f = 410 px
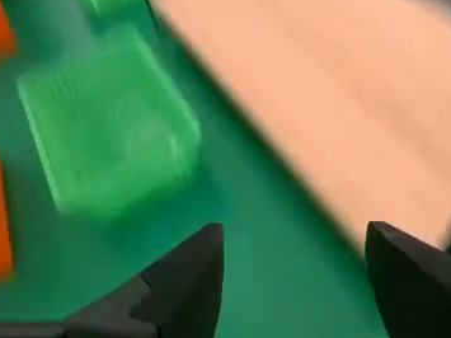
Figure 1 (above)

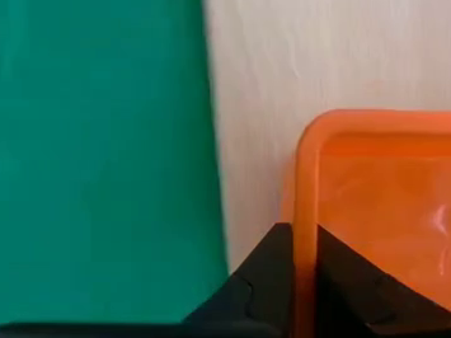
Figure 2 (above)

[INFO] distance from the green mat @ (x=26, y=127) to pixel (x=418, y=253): 164 mm.
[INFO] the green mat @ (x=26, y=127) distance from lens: 166 mm.
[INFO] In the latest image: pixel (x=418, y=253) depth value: 161 mm.
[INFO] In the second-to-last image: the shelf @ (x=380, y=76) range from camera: 290 mm.
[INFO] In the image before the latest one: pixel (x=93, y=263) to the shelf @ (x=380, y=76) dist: 250 mm.
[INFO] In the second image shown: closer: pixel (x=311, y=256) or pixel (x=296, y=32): Pixel (x=311, y=256).
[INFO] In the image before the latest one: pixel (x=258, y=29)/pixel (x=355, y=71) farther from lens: Pixel (x=258, y=29).
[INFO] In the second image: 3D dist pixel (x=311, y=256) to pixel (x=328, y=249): 4 mm.
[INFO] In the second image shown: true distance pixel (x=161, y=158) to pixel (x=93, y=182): 29 mm.
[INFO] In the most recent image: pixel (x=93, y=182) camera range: 172 mm.
